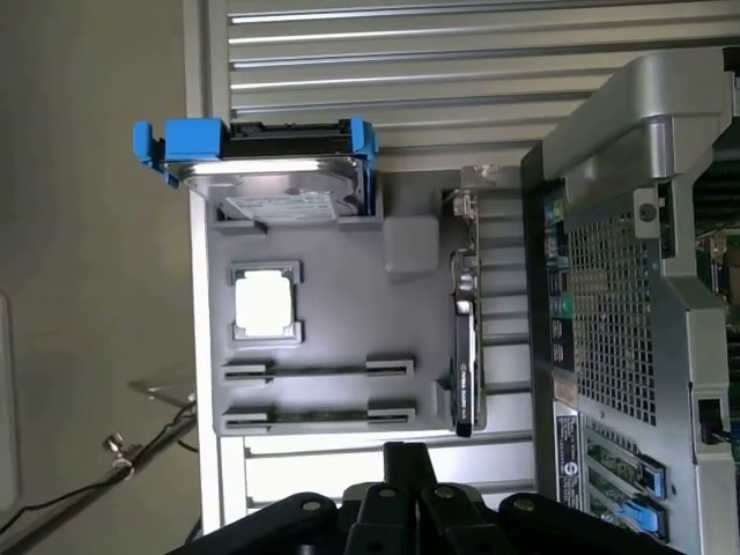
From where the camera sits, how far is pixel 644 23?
0.378 meters

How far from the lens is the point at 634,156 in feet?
0.744

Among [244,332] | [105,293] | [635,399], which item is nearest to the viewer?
[635,399]

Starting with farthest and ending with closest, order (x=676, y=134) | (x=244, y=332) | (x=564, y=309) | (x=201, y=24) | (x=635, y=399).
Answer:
(x=201, y=24), (x=244, y=332), (x=564, y=309), (x=635, y=399), (x=676, y=134)

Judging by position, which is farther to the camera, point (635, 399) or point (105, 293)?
point (105, 293)

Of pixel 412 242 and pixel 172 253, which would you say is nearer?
pixel 412 242

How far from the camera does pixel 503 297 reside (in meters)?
0.371

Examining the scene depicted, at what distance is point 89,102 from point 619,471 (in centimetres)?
149.4

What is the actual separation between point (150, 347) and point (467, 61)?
112.7 cm

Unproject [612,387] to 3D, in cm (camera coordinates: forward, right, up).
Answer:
(26.1, 14.1, -6.1)

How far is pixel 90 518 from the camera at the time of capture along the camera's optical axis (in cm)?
120.1

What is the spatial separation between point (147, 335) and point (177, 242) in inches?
10.41

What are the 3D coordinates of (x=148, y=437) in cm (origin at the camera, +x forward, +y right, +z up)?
(120.0, -58.6, -41.1)

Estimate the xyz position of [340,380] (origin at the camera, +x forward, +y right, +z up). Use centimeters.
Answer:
(35.6, -2.2, -7.7)

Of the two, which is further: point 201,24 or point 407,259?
point 201,24

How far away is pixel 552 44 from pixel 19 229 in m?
1.413

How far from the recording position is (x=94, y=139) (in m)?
1.254

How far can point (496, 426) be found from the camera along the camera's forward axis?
0.367m

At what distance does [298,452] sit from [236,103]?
291 millimetres

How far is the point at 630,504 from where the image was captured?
23.5cm

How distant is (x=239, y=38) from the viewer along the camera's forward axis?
0.380 meters

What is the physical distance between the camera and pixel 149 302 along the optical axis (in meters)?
1.222

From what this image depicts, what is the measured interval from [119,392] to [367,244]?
1.125 metres
